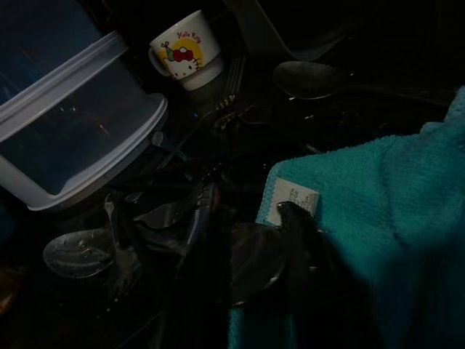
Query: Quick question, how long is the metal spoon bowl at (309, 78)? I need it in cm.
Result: 6.2
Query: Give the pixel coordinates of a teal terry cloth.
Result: (385, 233)
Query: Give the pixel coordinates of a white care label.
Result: (284, 190)
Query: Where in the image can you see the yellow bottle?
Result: Not in the image.
